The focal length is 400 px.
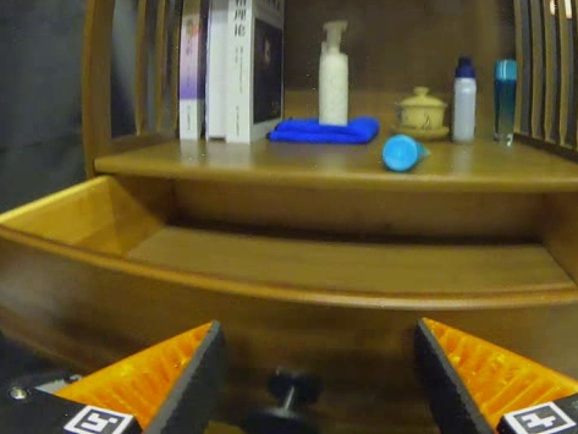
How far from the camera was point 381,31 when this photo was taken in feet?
1.957

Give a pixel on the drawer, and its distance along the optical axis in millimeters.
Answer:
[356,276], 375 millimeters

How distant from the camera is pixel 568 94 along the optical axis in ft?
1.268

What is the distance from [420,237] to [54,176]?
895mm

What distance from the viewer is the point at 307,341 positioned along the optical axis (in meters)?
0.162

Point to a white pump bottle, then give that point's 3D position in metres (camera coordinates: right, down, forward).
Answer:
(332, 75), at (0.063, -0.235, 0.545)

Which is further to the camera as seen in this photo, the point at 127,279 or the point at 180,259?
the point at 180,259

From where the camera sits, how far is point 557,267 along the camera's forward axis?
35.6cm

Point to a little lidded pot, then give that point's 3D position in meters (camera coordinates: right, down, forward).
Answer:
(423,113), at (0.187, -0.162, 0.515)

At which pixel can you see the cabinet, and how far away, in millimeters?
(361, 21), 597 millimeters

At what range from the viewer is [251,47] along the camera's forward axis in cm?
48.7

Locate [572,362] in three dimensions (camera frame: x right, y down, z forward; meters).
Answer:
(0.132, 0.088, 0.146)

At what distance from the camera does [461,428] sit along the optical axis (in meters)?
0.088

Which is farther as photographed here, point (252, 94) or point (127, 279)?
point (252, 94)

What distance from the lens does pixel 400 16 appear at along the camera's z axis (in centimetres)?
58.0

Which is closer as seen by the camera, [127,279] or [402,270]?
[127,279]

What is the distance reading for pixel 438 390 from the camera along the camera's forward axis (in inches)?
4.58

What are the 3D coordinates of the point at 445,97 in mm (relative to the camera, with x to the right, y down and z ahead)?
(266, -228, 615)

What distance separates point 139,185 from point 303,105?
0.354 metres

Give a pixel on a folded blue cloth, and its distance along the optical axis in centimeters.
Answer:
(317, 132), 53.1 centimeters

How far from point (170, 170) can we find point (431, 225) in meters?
0.305

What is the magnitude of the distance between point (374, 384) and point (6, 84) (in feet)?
3.338

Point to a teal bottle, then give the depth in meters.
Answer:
(505, 100), 0.511 meters
